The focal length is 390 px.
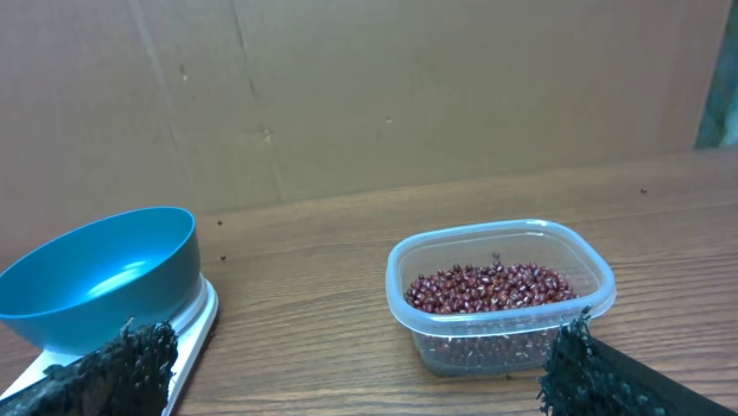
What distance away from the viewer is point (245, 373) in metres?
0.329

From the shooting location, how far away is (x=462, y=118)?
586mm

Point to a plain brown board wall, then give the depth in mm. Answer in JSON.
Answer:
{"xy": [404, 88], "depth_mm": 568}

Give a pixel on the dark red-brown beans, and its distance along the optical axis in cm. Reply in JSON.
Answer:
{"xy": [494, 287], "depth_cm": 31.5}

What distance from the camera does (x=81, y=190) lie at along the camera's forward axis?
0.642m

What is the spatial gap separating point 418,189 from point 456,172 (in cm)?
6.9

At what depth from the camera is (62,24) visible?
0.531m

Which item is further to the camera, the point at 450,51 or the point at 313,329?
the point at 450,51

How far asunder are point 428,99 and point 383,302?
1.075 feet

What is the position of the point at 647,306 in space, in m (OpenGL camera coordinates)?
(0.239, -0.084, -0.331)

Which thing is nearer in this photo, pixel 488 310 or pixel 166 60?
pixel 488 310

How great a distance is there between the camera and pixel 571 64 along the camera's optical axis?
1.810 feet

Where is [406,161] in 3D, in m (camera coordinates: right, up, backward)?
(0.060, 0.075, -0.617)

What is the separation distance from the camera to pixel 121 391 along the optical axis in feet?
0.245

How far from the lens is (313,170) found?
624 millimetres

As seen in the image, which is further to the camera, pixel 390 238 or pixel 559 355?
pixel 390 238

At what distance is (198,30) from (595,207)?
1.918 ft

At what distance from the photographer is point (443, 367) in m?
0.287

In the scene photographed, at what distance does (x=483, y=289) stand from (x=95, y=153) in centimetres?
63.3
